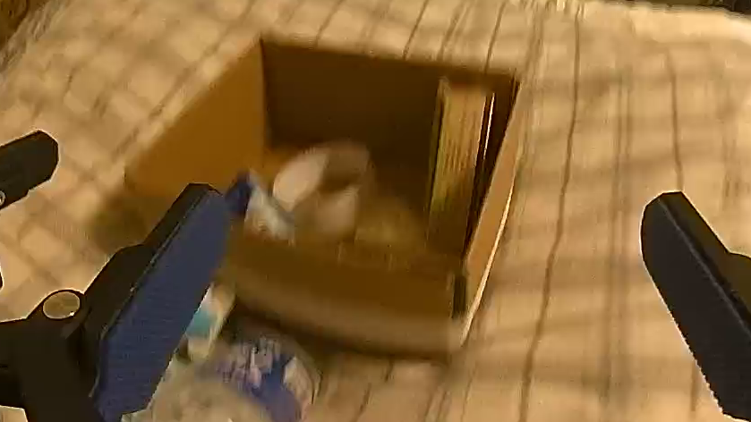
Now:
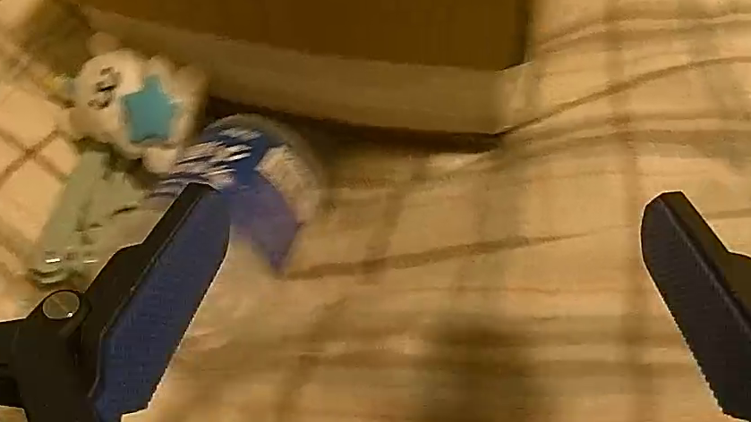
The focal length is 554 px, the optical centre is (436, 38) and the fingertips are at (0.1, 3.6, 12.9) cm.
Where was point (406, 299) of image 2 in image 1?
out of view
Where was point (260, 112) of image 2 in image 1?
[274, 319]
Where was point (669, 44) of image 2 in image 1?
[591, 290]
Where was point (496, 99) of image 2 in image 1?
[445, 336]
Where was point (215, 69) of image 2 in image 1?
[242, 287]
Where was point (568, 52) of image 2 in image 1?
[514, 289]
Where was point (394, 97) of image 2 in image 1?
[371, 328]
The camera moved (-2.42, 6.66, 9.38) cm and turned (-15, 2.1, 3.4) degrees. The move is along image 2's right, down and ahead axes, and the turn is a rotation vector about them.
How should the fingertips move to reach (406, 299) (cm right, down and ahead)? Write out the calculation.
Match in image 1: out of view, so can't triangulate
Depth ≈ 15.4 cm
Right of the camera ≈ -0.9 cm
Down from the camera ≈ 7.9 cm
Offset = (right, down, depth) - fingertips = (-0.9, 7.9, 15.4) - (0.1, 3.6, 12.9) = (-1.0, 4.3, 2.5) cm
Between the fingers? no
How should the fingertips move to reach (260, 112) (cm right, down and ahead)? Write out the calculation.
Match in image 1: (274, 319)
Lens distortion: too large to triangulate
Depth ≈ 25.2 cm
Right of the camera ≈ -8.4 cm
Down from the camera ≈ 3.5 cm
Offset = (right, down, depth) - fingertips = (-8.4, 3.5, 25.2) - (0.1, 3.6, 12.9) = (-8.5, -0.1, 12.3) cm
Between the fingers? no
